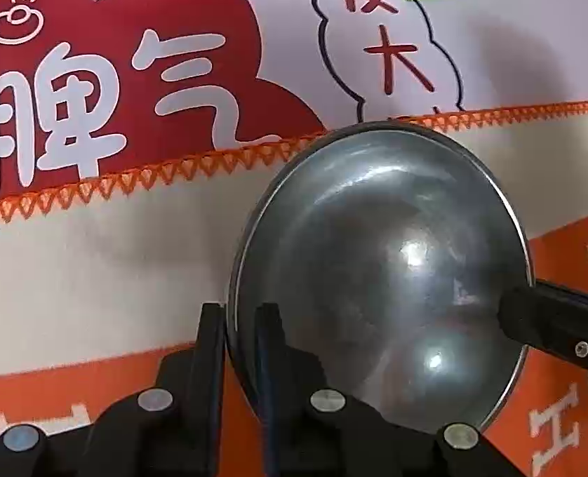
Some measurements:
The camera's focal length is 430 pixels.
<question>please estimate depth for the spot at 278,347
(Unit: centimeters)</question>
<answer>Approx. 10.0 cm</answer>
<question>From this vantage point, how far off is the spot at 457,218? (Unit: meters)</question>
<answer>Approx. 0.149 m</answer>
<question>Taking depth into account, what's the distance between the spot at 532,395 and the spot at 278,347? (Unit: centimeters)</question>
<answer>Approx. 18.9 cm</answer>
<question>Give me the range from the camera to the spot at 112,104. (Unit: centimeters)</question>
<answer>Approx. 18.1 cm</answer>
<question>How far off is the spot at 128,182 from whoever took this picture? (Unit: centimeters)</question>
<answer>Approx. 17.5 cm</answer>
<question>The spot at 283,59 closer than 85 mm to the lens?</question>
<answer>No</answer>
